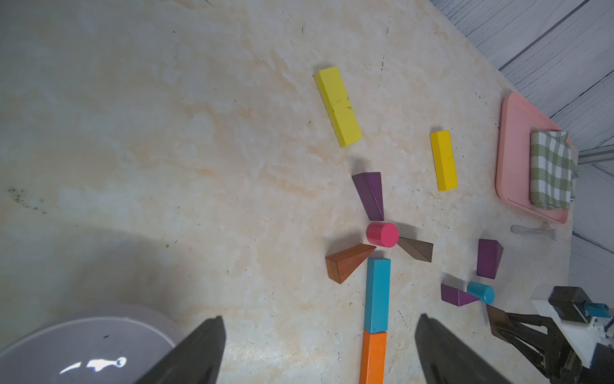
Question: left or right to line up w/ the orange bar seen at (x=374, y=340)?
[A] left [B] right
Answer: B

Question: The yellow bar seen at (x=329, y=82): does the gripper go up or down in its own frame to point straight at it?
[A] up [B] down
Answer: A

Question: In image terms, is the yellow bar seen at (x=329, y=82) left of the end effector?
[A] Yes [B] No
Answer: B

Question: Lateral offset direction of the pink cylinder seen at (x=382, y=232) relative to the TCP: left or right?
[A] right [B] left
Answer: A

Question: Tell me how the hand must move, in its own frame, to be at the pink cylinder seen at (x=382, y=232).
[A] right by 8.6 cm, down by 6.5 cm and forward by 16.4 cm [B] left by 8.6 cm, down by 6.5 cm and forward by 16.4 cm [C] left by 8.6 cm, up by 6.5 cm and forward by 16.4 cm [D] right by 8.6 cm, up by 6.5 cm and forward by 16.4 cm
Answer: A

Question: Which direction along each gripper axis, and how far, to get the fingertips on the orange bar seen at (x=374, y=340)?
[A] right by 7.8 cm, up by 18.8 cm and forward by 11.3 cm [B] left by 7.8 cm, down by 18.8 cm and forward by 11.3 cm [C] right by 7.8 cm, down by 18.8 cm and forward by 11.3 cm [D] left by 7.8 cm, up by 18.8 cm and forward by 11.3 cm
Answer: C

